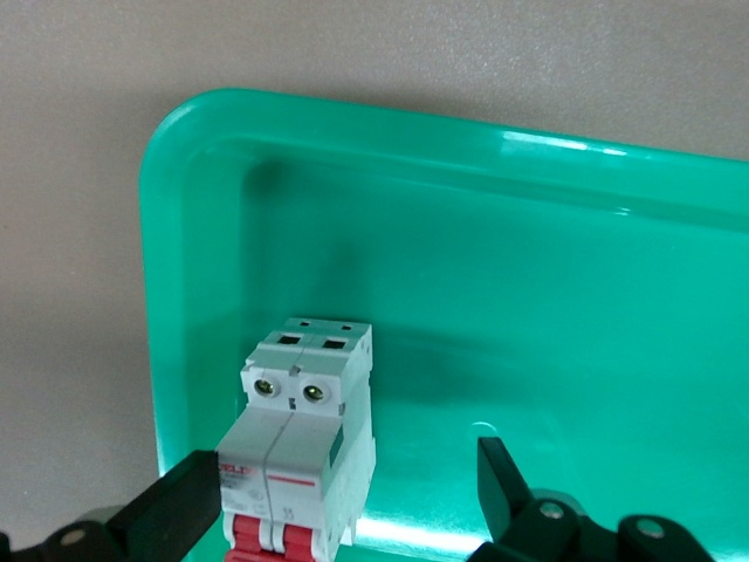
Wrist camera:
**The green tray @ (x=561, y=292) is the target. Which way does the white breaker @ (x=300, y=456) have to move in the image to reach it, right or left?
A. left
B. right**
B

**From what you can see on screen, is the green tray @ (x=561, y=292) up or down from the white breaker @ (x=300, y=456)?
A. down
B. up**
B

